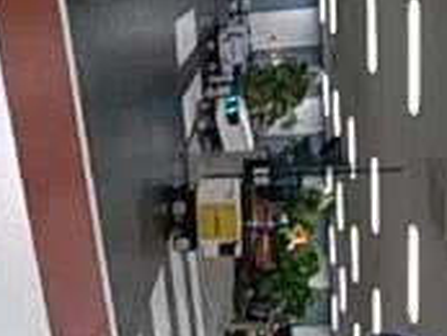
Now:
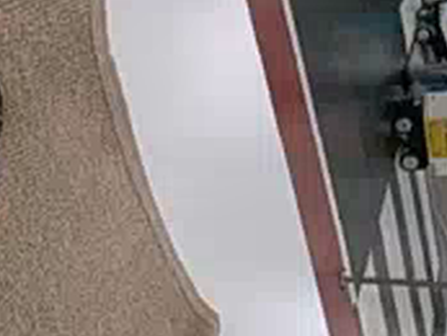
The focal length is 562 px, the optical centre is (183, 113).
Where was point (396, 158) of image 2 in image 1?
[170, 240]
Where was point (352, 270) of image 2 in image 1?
out of view
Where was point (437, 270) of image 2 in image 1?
out of view
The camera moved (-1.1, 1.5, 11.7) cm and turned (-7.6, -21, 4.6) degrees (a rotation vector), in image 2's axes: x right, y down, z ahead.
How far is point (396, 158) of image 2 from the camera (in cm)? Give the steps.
Match in image 1: (170, 240)
Lens distortion: small
Without the rotation = (170, 240) rotated by (7.6, 21, -4.6) degrees = (390, 160)
Disparity in x = 390 - 396 = -6 px, too small to triangulate
Estimated depth: about 460.9 cm
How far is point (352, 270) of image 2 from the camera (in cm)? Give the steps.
Match in image 1: out of view, so can't triangulate
Estimated depth: about 326.5 cm
